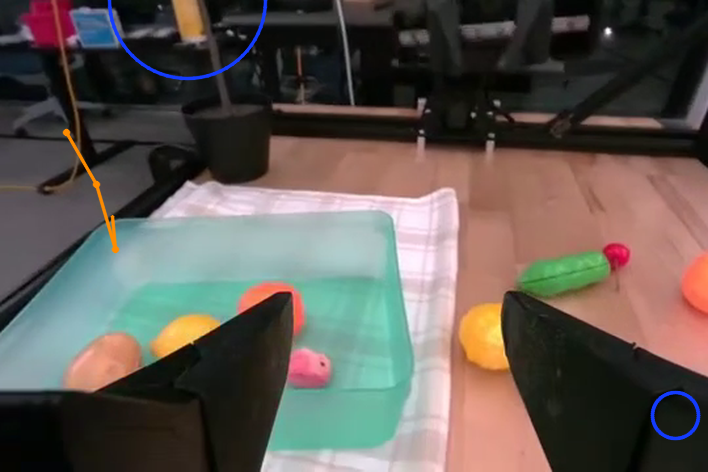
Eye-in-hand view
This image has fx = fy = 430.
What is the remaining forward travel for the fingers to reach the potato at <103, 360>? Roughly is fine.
About 130 mm.
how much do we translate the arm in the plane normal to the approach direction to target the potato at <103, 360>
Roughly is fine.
Shift it 176 mm left and 110 mm down.
